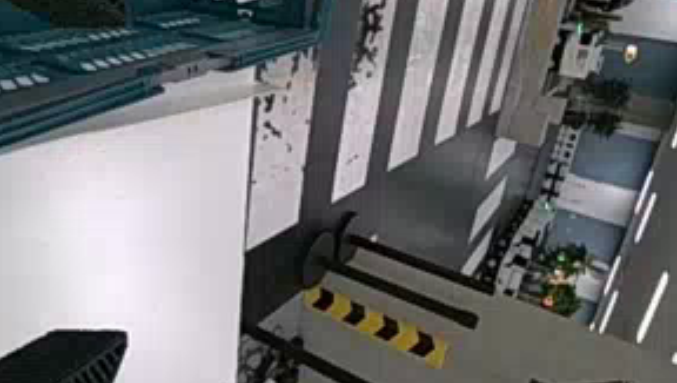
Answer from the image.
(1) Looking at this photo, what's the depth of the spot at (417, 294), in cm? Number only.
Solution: 247.4
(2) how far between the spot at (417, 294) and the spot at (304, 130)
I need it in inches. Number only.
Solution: 37.6
